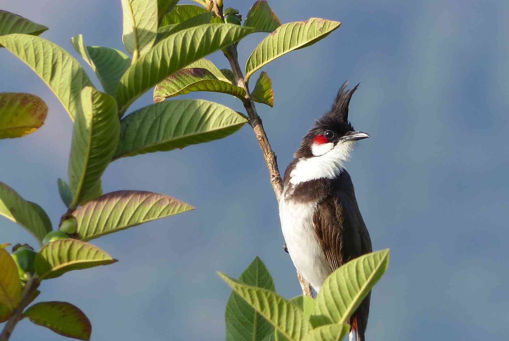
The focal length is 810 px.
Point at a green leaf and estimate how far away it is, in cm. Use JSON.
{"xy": [174, 57], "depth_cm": 43.8}
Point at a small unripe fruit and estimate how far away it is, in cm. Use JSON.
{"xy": [24, 261], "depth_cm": 40.1}
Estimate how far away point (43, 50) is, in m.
0.424
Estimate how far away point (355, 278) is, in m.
0.393
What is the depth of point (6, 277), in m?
0.381
